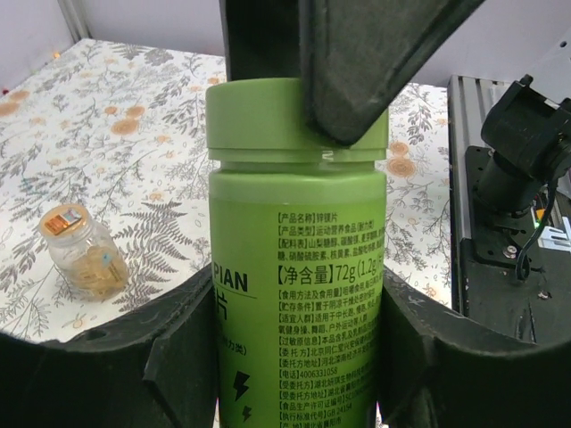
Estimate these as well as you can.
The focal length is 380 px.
how far between the flowered table at column 30, row 160 and point column 309, row 265
(in mm) Say it as you would aloud.
Answer: five hundred sixty-eight millimetres
How far away from the viewer does the flowered table at column 30, row 160 sit in mm? Say it as you would aloud.
Answer: five hundred thirty millimetres
From where the camera stands, is point column 44, row 149 or point column 526, row 213 closer?
Answer: point column 526, row 213
Taking 52 millimetres as the threshold, is the green bottle at column 297, row 267 beyond it from the camera? Answer yes or no.
Answer: yes
